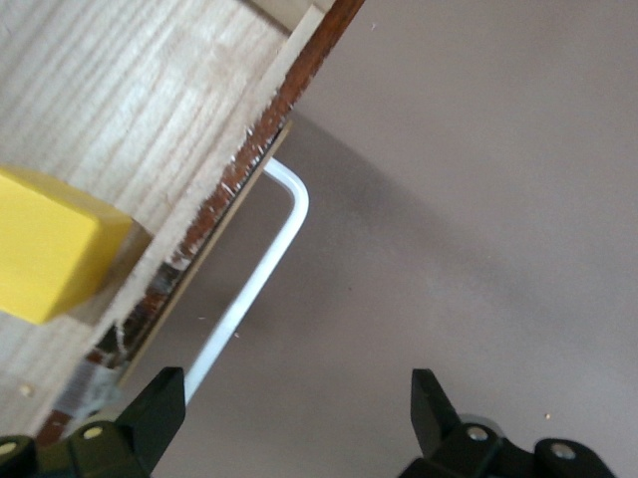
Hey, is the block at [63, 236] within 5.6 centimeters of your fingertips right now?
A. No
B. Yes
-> A
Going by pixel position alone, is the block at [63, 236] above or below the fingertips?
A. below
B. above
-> B
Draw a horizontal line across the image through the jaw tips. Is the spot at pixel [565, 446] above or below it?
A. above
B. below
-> B
